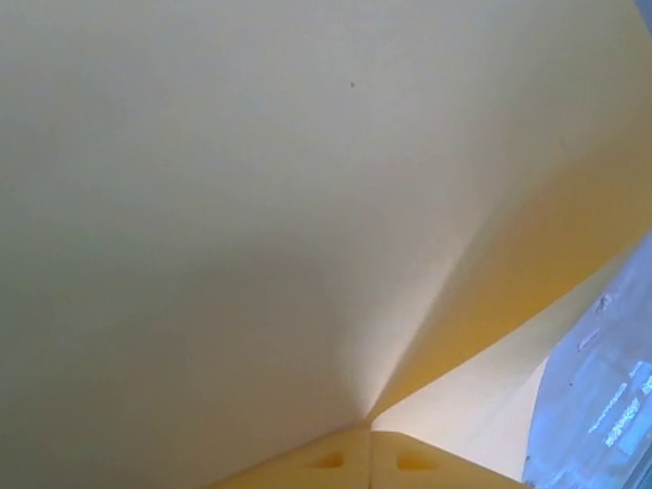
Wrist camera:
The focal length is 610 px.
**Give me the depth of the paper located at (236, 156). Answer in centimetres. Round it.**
6

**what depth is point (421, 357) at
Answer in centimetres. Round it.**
10

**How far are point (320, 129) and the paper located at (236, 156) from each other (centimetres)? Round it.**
1

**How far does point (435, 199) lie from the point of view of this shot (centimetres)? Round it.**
8

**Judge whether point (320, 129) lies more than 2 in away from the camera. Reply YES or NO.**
YES

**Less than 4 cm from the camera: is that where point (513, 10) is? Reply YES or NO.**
NO

